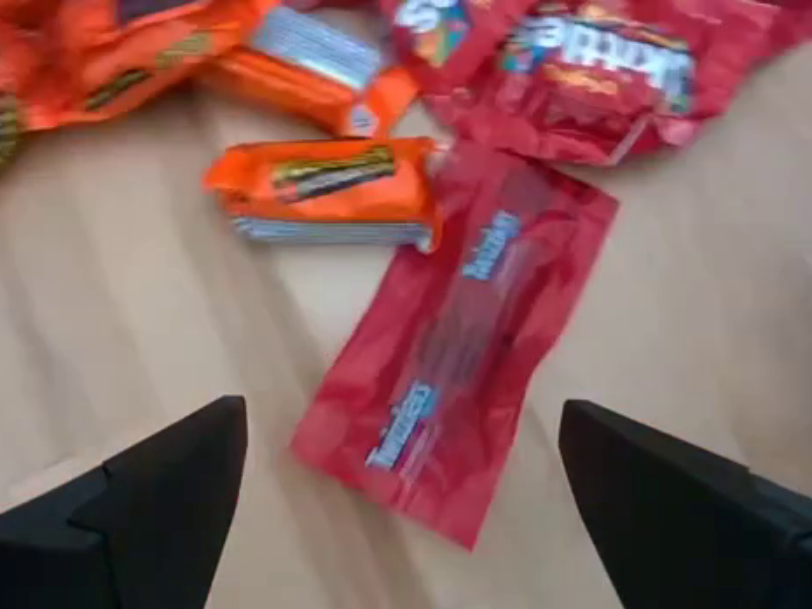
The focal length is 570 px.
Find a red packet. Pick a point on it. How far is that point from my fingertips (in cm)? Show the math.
Where the fingertips would meet: pixel (408, 414), depth ≈ 10.9 cm
Red packet: pixel (407, 428), depth ≈ 15.1 cm
Forward = object depth - fingertip depth = 15.1 - 10.9 = 4.2 cm
Right of the fingertips ≈ 0.4 cm
Down from the fingertips ≈ 1.1 cm
Distance = √(forward² + right² + down²) = √(4.2² + 0.4² + 1.1²) = 4.4 cm
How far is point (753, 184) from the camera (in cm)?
17.1
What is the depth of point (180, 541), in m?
0.075
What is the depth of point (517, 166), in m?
0.169
